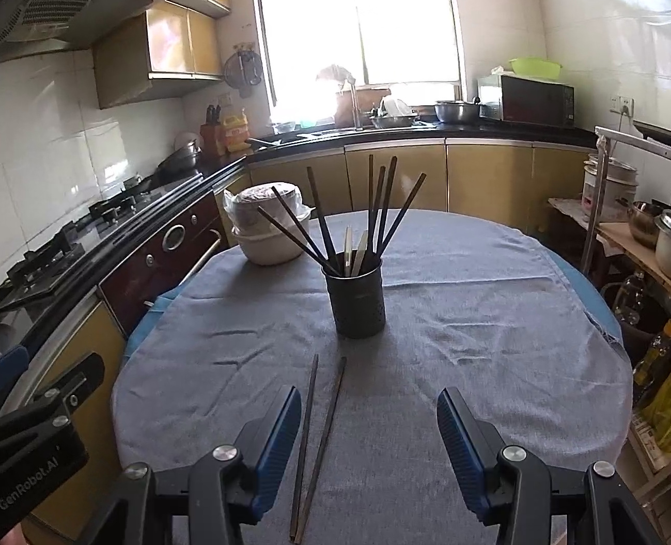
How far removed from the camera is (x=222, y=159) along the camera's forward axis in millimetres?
1685

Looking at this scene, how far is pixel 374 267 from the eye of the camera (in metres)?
0.435

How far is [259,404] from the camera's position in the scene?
366 mm

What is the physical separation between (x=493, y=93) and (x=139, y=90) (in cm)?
166.2

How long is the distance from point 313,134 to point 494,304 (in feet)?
4.693

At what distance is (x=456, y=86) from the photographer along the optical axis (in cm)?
158.5

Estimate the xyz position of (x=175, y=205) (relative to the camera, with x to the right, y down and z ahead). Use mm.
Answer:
(-441, -193, 784)

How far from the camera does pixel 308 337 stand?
46.2 cm

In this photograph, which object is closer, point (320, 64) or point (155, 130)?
point (155, 130)

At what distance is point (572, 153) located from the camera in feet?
3.667

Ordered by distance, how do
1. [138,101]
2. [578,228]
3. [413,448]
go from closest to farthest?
[413,448]
[578,228]
[138,101]

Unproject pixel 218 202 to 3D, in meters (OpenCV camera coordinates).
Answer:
(-0.407, -0.250, 1.039)

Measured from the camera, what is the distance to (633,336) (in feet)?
1.873

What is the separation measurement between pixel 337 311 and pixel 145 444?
0.331m

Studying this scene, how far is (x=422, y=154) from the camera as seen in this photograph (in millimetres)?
1240

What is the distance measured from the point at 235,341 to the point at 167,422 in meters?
0.174

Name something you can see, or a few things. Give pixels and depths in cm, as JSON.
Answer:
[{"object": "grey tablecloth", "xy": [464, 358], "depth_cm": 37.2}, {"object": "dark cylindrical utensil holder", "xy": [356, 298], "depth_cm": 40.7}]

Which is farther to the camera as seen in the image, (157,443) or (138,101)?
(138,101)
